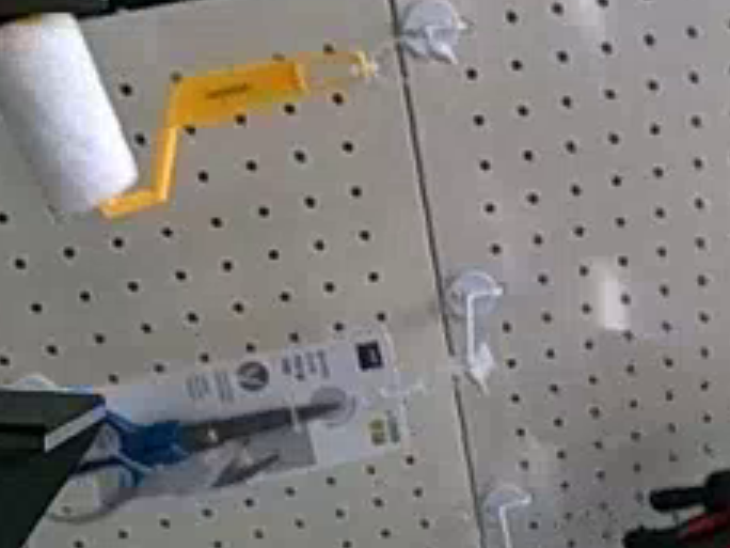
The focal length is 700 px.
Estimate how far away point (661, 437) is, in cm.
52.3
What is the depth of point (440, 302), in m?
0.462
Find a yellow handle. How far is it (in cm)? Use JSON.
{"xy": [222, 94], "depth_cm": 31.8}
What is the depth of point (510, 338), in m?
0.477
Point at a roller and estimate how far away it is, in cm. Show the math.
Position in the image: (36, 68)
Edges: (10, 131), (103, 88)
Apparent size = √((103 - 10)² + (131 - 88)²) = 102 px
Real size ≈ 4.1 cm
Depth = focal length × real size / apparent size = 700 × 4.1 / 102 = 28.1 cm
